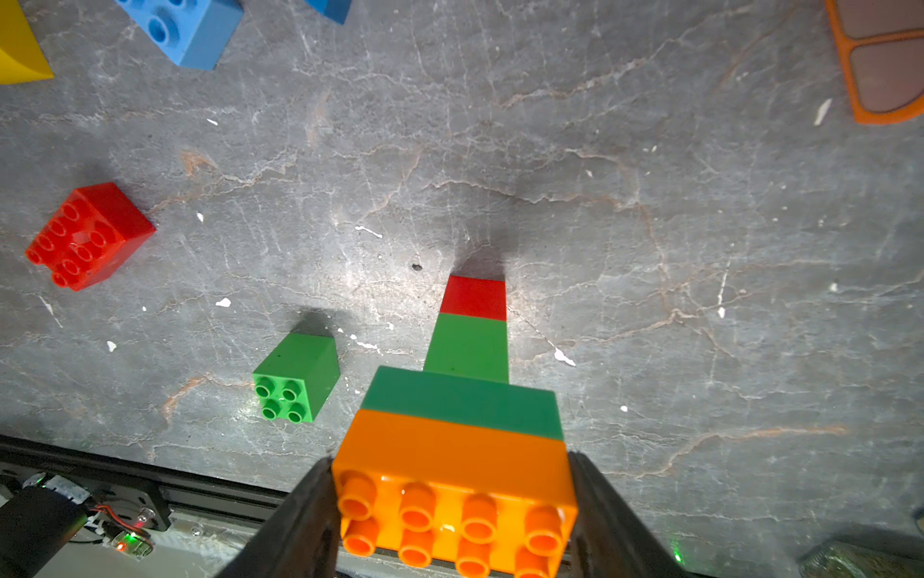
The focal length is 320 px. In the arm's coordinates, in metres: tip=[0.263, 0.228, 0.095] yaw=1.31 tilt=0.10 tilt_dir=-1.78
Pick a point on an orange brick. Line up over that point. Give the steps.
Orange brick: pixel (453, 451)
Where the gripper would land: (454, 473)
Error right in the picture: about -0.001 m
Error up in the picture: about 0.010 m
Picture right, in the arm's axes = (cos(yaw), sin(yaw)) = (cos(1.31), sin(1.31)) = (0.258, 0.966)
Picture up, in the arm's axes = (-sin(yaw), cos(yaw)) = (-0.966, 0.258)
Move = error right * picture right + error up * picture up = -0.001 * (0.258, 0.966) + 0.010 * (-0.966, 0.258) = (-0.010, 0.002) m
Target = tip + move = (0.263, 0.228) + (-0.010, 0.002) = (0.253, 0.230) m
Distance to move = sqrt((-0.010)^2 + 0.002^2) = 0.010 m
Lined up before the move (within 0.02 m)? 0.010 < 0.02, so yes
